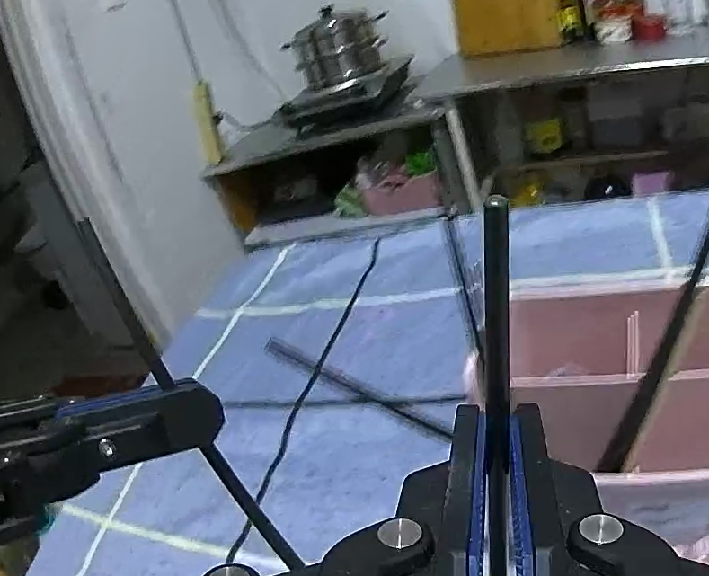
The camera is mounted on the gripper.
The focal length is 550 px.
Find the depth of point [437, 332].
50.9 cm
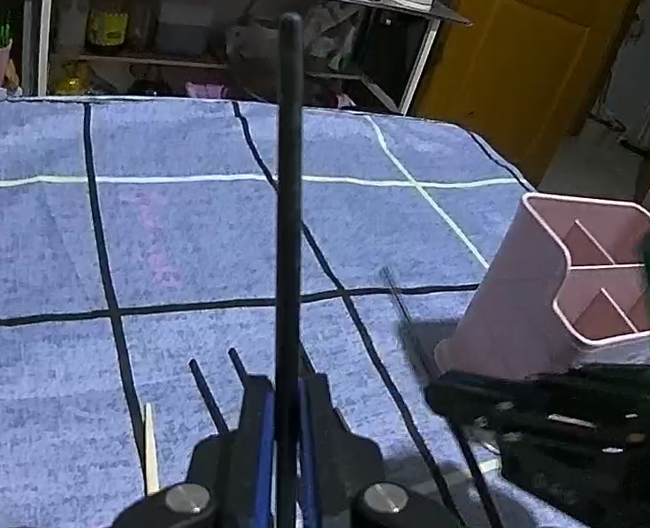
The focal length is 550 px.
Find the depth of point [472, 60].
161.9 cm
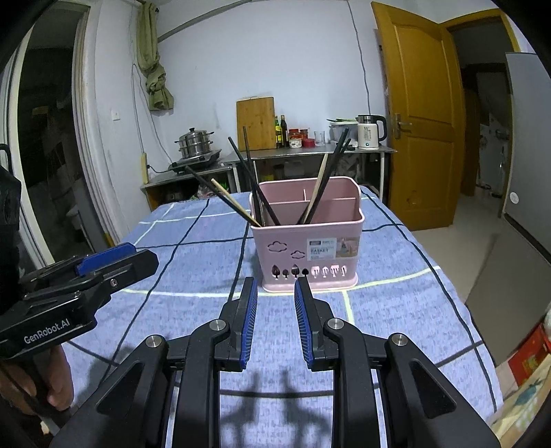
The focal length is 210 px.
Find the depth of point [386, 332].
21.5 cm
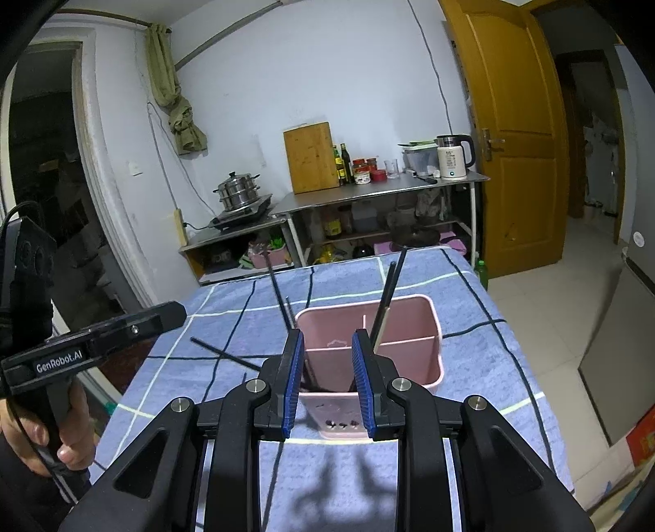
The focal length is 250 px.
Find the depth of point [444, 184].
110.0 cm
